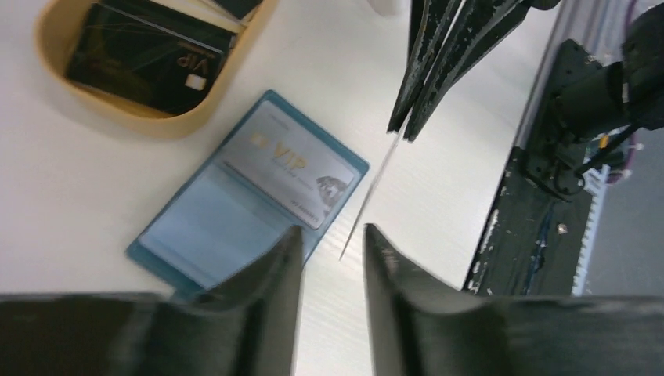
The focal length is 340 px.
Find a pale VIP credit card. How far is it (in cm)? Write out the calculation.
Location: (272, 152)
Opposite edges: (239, 128), (339, 203)
Apparent span = √((339 - 239)² + (203 - 128)²) = 125 px
Actual span ≈ 9.3 cm
Depth = focal length × actual span / apparent span = 340 × 9.3 / 125 = 25.3 cm
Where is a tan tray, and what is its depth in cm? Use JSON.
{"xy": [59, 25], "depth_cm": 20.1}
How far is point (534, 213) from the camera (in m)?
0.340
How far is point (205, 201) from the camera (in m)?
0.232
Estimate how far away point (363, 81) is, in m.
0.304
